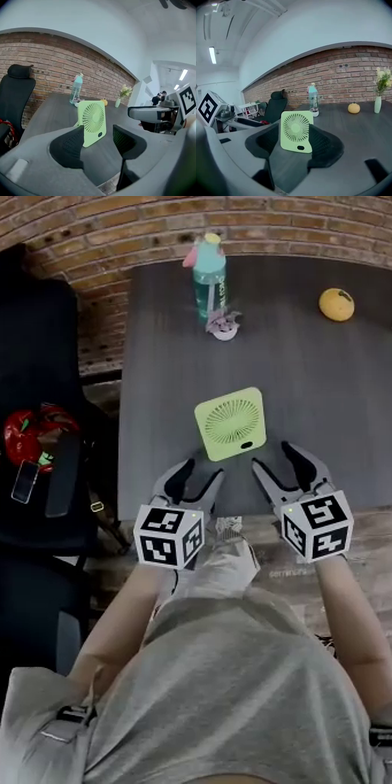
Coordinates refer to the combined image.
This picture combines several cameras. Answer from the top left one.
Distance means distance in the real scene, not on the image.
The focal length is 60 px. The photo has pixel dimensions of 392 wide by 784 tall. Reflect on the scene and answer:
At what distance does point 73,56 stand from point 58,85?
40.4 cm

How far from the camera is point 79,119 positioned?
17.0cm

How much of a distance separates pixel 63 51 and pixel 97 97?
31.71 inches

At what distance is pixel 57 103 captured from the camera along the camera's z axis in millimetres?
411

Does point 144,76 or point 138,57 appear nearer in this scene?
point 138,57

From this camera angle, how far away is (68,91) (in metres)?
0.71

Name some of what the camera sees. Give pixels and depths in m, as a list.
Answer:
- fan (91, 121): 0.200 m

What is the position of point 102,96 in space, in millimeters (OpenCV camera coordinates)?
(69, -17, 996)

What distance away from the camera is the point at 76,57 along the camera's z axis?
0.62m

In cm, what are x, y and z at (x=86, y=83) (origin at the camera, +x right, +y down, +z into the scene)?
(-16.5, -20.7, 79.2)

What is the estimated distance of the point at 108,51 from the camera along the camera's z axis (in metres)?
0.65

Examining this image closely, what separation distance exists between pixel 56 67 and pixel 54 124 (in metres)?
0.65

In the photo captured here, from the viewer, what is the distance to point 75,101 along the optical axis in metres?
0.44

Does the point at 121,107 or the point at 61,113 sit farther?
the point at 121,107

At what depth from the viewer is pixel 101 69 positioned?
0.83 metres

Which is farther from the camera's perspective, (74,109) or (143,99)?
(143,99)

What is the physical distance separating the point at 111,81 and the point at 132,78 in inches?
28.49

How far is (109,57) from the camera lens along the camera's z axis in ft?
2.41
